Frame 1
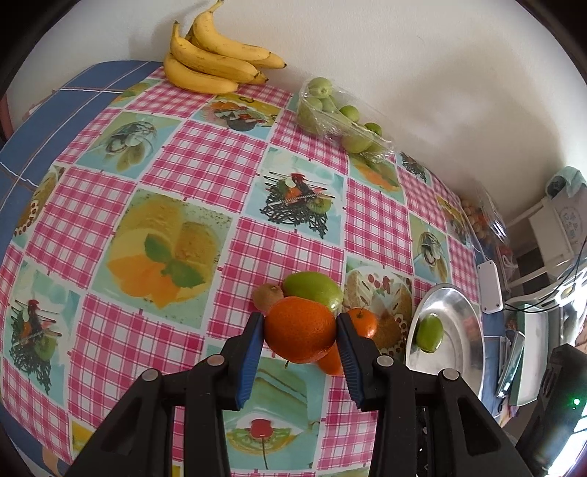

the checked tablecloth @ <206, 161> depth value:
23.1 cm
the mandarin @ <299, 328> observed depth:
10.5 cm
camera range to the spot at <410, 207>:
35.0 cm
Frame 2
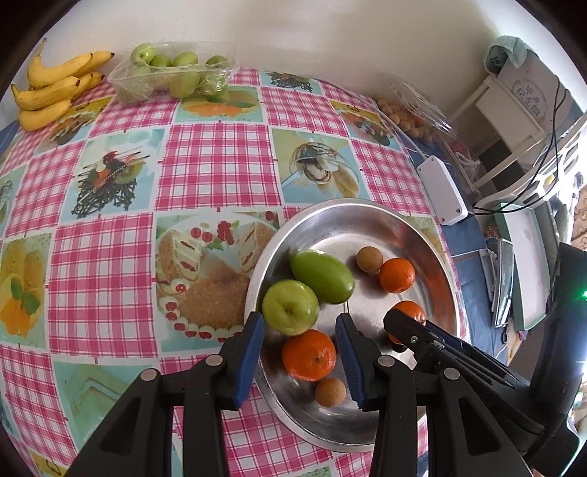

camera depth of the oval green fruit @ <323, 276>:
17.1 cm
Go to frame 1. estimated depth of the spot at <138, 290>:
15.9 cm
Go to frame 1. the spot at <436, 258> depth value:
33.5 cm
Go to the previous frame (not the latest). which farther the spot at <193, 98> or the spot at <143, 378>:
the spot at <193, 98>
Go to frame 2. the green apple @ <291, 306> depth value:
13.4 cm
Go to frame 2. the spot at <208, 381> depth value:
6.5 cm
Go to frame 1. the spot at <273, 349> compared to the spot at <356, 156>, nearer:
the spot at <273, 349>
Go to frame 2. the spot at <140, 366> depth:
12.7 cm
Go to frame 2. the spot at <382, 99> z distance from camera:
38.1 cm
